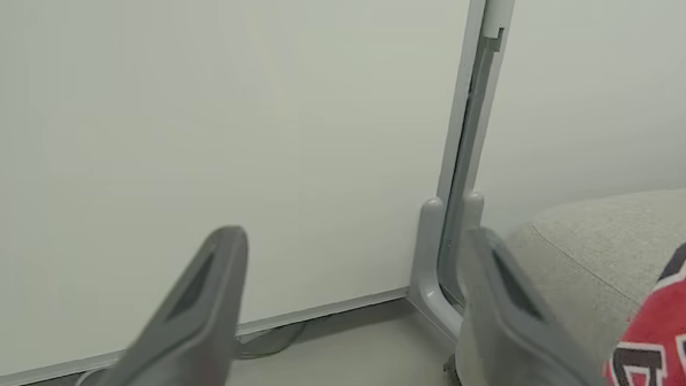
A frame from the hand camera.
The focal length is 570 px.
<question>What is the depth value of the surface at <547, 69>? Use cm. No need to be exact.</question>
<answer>roughly 85 centimeters</answer>
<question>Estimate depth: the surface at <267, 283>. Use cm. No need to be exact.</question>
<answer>roughly 80 centimeters</answer>
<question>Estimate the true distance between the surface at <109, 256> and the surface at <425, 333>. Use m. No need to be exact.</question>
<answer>roughly 0.51 meters</answer>
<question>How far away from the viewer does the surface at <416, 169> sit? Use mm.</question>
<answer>roughly 829 millimeters</answer>
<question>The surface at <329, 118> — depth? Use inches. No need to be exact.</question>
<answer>roughly 29 inches</answer>
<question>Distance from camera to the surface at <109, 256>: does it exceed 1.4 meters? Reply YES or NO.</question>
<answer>NO</answer>
